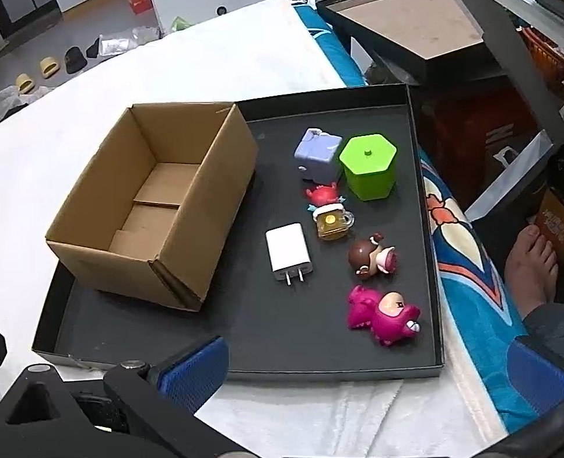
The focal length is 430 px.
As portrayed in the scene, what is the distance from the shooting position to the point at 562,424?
56 millimetres

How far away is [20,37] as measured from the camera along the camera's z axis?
2879 millimetres

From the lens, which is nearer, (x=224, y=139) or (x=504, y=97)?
(x=224, y=139)

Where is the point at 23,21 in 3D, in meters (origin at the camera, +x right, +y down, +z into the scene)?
(-2.378, -1.770, 3.026)

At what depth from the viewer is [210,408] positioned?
38.0 centimetres

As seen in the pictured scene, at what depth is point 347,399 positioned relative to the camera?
1.168 feet

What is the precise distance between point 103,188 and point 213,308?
7.77 inches

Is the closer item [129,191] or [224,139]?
[224,139]

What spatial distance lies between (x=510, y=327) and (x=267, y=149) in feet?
1.18

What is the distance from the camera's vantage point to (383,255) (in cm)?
39.5

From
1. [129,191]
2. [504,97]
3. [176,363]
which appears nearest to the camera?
[176,363]

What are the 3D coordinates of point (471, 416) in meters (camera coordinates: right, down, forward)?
(0.151, 0.156, 0.310)

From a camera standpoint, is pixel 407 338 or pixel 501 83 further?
pixel 501 83

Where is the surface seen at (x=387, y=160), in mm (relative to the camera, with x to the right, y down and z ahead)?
(106, -70, 428)

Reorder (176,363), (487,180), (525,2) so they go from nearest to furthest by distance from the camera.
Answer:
(176,363) < (525,2) < (487,180)

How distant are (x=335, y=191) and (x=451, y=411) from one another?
0.819ft

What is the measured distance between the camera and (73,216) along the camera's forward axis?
0.44m

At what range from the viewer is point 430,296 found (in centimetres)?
38.7

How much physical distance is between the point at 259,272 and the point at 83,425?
383 millimetres

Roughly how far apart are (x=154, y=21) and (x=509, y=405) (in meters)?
2.45

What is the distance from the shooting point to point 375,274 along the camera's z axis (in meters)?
0.42

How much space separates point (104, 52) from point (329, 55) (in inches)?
64.19

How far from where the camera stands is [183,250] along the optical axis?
0.38m
